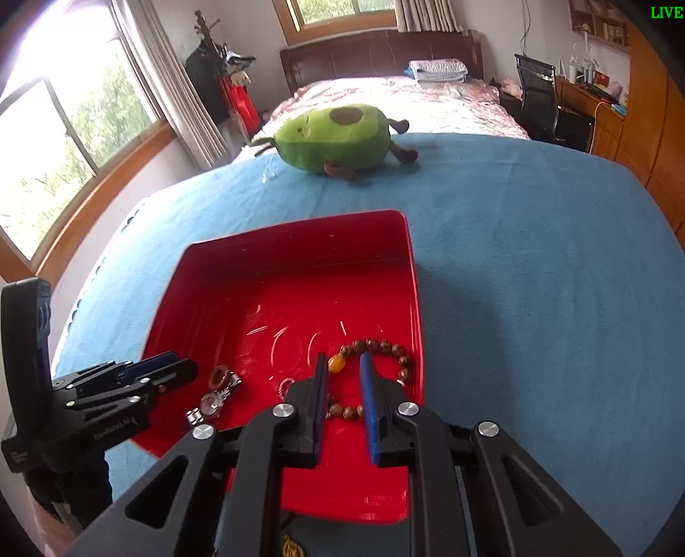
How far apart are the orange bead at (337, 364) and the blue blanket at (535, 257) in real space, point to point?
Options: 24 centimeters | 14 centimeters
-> 24 centimeters
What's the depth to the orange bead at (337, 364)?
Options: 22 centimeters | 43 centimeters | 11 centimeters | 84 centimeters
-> 22 centimeters
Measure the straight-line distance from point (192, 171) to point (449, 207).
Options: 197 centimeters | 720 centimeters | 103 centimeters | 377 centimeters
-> 197 centimeters
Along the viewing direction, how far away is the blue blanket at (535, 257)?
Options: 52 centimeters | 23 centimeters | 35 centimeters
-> 23 centimeters
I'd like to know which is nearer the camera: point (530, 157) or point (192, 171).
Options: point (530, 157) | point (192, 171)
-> point (530, 157)
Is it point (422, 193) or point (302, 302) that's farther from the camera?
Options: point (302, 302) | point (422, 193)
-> point (422, 193)
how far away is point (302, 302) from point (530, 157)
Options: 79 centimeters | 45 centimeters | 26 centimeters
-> 45 centimeters
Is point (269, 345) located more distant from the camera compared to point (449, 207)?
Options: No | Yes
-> No
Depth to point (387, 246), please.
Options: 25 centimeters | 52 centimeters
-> 25 centimeters
